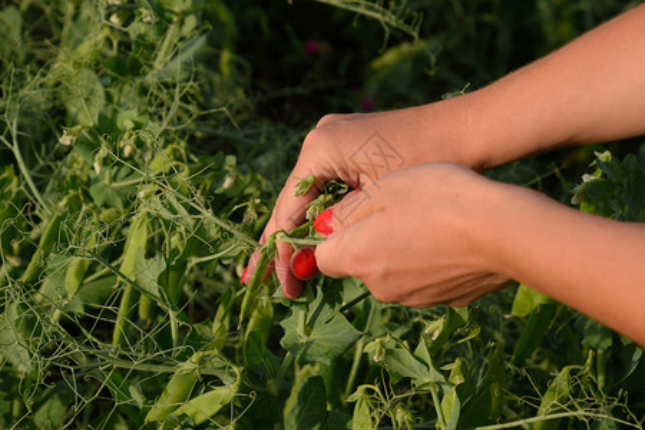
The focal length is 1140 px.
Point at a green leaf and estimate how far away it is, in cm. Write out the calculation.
Location: (318, 338)
Edge pixels: (280, 341), (361, 334)
Size in pixels = √((361 − 280)² + (341 − 334)²) = 81 px
Real size ≈ 4.5 cm
Depth = focal length × real size / size in pixels = 1140 × 4.5 / 81 = 63.3 cm
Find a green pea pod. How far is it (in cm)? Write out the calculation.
Location: (129, 273)
Edge pixels: (116, 344), (142, 212)
Size in pixels = √((142 − 116)² + (344 − 212)²) = 135 px
Real size ≈ 8.0 cm
Depth = focal length × real size / size in pixels = 1140 × 8.0 / 135 = 67.6 cm
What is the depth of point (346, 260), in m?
0.598
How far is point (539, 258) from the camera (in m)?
0.542
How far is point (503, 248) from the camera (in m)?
0.549
